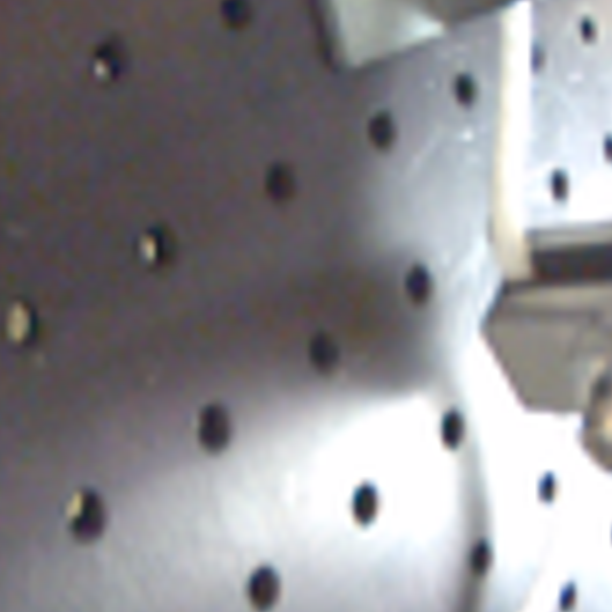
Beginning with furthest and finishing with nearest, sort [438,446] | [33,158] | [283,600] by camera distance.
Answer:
[438,446]
[283,600]
[33,158]

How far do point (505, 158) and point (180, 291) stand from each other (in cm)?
6.2

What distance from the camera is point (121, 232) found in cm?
12.0

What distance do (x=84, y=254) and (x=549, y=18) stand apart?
11.8cm

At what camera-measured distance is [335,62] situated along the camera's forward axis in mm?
141

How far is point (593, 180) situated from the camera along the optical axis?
0.604 feet

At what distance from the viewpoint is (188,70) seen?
0.412 feet

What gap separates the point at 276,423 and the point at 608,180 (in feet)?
0.35

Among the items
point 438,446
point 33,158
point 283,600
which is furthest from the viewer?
point 438,446

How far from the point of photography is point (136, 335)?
4.77 inches

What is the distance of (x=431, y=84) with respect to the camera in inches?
6.07

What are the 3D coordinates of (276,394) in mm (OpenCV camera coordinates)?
(-5, 12, 135)

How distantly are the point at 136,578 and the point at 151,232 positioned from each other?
0.140 ft

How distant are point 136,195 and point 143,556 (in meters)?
0.04

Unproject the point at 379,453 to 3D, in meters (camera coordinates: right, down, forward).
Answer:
(0.014, 0.021, 0.147)

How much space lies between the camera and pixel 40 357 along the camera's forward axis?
0.369ft

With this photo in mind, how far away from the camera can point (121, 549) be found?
0.12 metres

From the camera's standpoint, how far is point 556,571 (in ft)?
0.54

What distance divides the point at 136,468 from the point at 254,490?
0.02 m

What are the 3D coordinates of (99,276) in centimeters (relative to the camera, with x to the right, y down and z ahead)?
(-3.2, -0.3, 11.8)

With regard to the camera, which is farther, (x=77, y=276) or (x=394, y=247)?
(x=394, y=247)

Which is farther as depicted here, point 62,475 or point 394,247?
point 394,247

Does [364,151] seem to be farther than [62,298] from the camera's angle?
Yes
